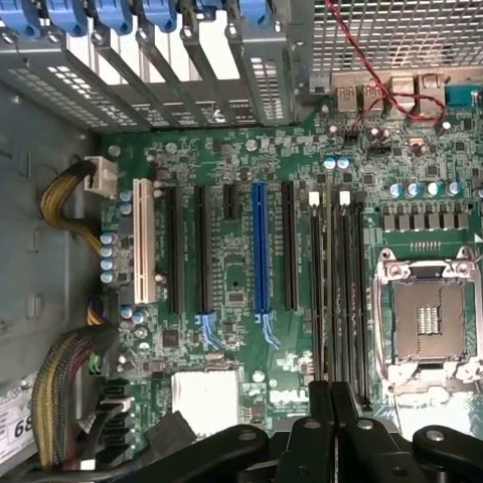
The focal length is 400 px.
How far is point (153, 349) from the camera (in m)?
0.283
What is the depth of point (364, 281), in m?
0.278
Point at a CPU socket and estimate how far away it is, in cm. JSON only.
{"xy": [430, 317], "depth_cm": 27.9}
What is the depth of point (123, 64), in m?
0.197
